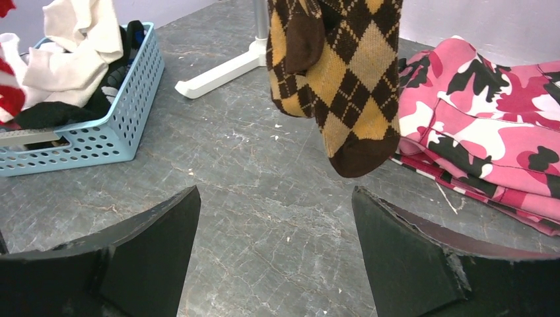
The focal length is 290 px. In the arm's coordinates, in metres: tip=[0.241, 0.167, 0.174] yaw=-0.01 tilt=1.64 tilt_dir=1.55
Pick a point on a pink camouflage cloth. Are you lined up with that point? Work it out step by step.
Pink camouflage cloth: at (479, 107)
Spot straight below the gripper: (290, 295)
Offset right in the image ≈ 0.262 m
Offset up in the image ≈ 0.220 m
Image right, in the arm's axes = (cos(yaw), sin(yaw)) = (cos(-0.01), sin(-0.01)) = (1.000, -0.010)
Image up, in the arm's axes = (-sin(yaw), cos(yaw)) = (0.010, 1.000)
Move = offset right * image right + offset up * image up = 0.262 * (1.000, -0.010) + 0.220 * (0.010, 1.000) = (0.264, 0.217) m
New position = tip + move = (0.241, 0.167) + (0.264, 0.217) = (0.505, 0.384) m
Length of the move = sqrt(0.264^2 + 0.217^2) = 0.342 m
Lined up (within 0.02 m)? 0.342 >= 0.02, so no
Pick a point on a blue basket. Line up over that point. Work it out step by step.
Blue basket: at (104, 139)
Spot straight below the gripper: (290, 295)
Offset right in the image ≈ -0.234 m
Offset up in the image ≈ 0.183 m
Image right, in the arm's axes = (cos(yaw), sin(yaw)) = (cos(-0.01), sin(-0.01)) = (1.000, -0.010)
Image up, in the arm's axes = (-sin(yaw), cos(yaw)) = (0.010, 1.000)
Move = offset right * image right + offset up * image up = -0.234 * (1.000, -0.010) + 0.183 * (0.010, 1.000) = (-0.232, 0.185) m
New position = tip + move = (0.241, 0.167) + (-0.232, 0.185) = (0.009, 0.352) m
Length of the move = sqrt((-0.232)^2 + 0.185^2) = 0.297 m
Lined up before the move (within 0.02 m)? 0.297 >= 0.02, so no
